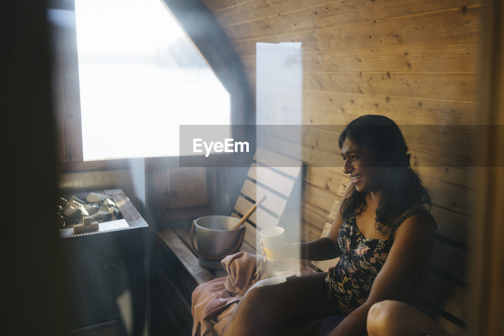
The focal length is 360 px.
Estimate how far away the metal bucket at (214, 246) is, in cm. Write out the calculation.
Edges: (190, 237), (244, 237)
Real span ~ 25.1 cm
Apparent span = 244 - 190 = 54 px
Depth = focal length * real span / apparent span = 360 * 25.1 / 54 = 167.3 cm
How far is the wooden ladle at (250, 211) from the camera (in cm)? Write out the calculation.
Edges: (265, 195), (234, 229)
Real span ~ 20.9 cm
Apparent span = sqrt((265 - 234)**2 + (229 - 195)**2) = 46 px
Depth = focal length * real span / apparent span = 360 * 20.9 / 46 = 163.6 cm
